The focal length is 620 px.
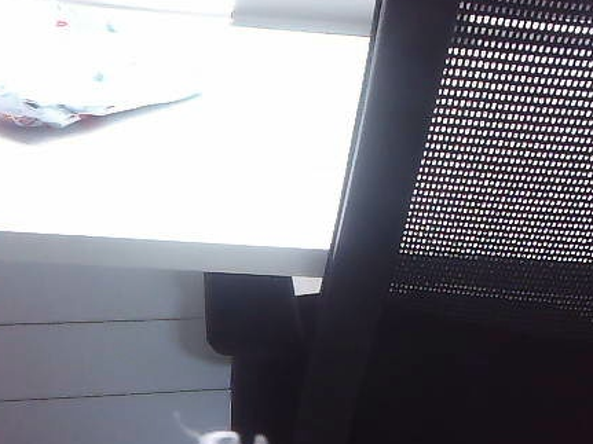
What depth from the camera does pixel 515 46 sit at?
0.924 feet

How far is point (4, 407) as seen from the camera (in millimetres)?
886

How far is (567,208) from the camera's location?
35.3 cm

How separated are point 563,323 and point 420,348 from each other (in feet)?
0.306

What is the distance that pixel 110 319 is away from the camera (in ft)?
2.678

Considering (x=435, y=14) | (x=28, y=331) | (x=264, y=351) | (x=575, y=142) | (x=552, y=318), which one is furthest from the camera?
(x=28, y=331)

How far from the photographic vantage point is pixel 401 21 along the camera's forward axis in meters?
0.270

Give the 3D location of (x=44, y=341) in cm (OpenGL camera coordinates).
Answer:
(-33.1, -15.7, -83.0)

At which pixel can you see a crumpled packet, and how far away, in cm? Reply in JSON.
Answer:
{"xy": [44, 80], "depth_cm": 57.8}

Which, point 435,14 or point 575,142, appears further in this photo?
point 575,142

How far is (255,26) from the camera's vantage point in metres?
0.979

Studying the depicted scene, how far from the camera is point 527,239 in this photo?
0.366 metres

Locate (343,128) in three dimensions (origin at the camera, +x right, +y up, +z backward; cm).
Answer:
(4.8, 9.7, -64.3)

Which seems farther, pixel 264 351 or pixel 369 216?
pixel 264 351

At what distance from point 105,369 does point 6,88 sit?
1.445 feet

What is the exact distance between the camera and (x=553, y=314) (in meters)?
0.402

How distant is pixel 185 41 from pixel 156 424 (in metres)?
0.550

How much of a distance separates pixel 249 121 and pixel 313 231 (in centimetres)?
21.5
